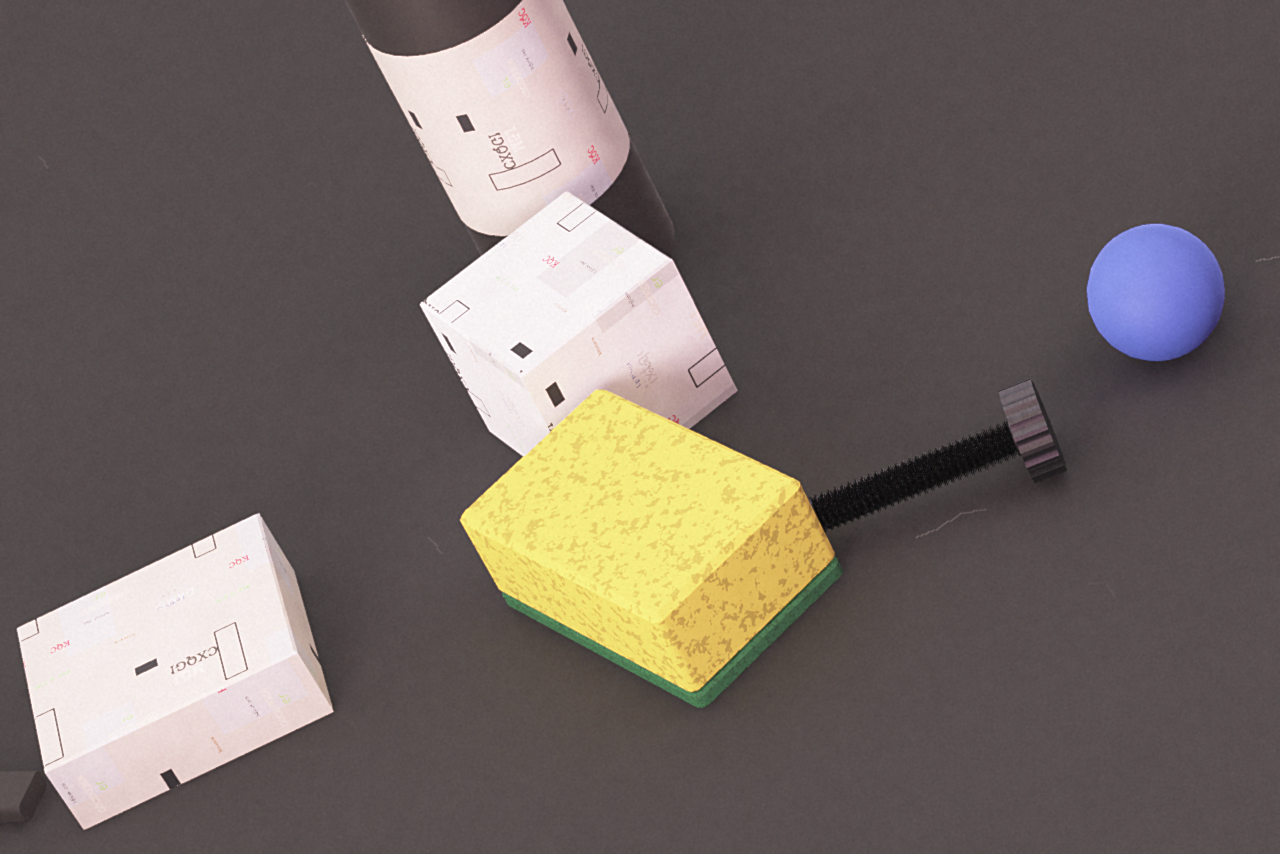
closer to camera (the bolt at 953,461 vs point 235,360): the bolt at 953,461
camera-to-ball at 1155,292 distance: 128 centimeters
the box at 575,327 distance from viewpoint: 133 centimeters
point 2,388 camera range: 152 centimeters
point 76,365 depth (from camera): 151 centimeters
range point 588,145 to the ball at 1155,292: 21 centimeters
